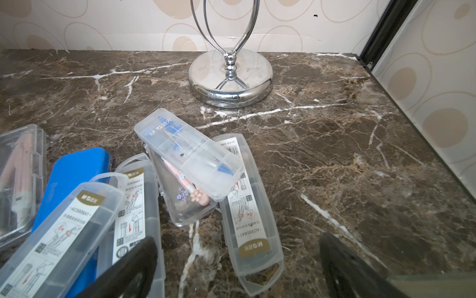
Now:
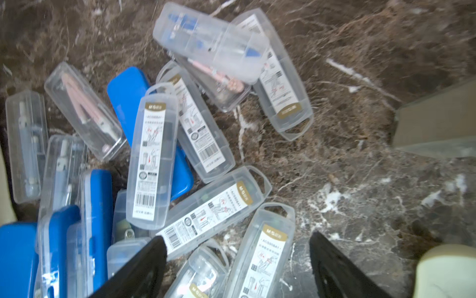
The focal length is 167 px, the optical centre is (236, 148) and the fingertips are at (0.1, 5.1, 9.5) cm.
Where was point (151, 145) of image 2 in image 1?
[47, 254]
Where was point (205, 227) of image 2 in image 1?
out of view
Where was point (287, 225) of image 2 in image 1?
out of view
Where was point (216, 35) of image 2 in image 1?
[193, 144]
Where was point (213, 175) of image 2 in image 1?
out of view
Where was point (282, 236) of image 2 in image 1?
out of view
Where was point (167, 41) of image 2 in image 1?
[146, 136]
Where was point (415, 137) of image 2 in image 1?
out of view
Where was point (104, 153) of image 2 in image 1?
out of view
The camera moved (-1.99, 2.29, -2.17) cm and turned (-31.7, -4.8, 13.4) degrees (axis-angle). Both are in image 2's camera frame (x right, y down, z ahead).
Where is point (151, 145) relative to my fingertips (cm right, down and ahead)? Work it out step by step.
In image 1: (47, 254)
Lens distortion: small, but non-square pixels can throw off triangulation
Depth ≈ 17.3 cm
Right of the camera = (x - centre x) × depth / focal length = (151 - 236) × 17.3 / 167 = -8.8 cm
Down from the camera = (y - centre y) × depth / focal length = (145 - 148) × 17.3 / 167 = -0.3 cm
From the fingertips = (right, down, depth) - fingertips = (-8.8, -0.3, 17.3) - (0.1, 5.1, 9.5) = (-8.9, -5.4, 7.8) cm
Between the fingers? no
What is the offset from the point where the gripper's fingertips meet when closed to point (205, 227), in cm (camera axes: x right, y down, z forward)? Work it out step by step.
In image 1: out of view, so can't triangulate
Depth ≈ 17.4 cm
Right of the camera ≈ -3.3 cm
Down from the camera ≈ 7.8 cm
From the fingertips = (right, down, depth) - fingertips = (-3.3, 7.8, 17.4) - (0.1, 5.1, 9.5) = (-3.4, 2.7, 7.9) cm
Between the fingers? no
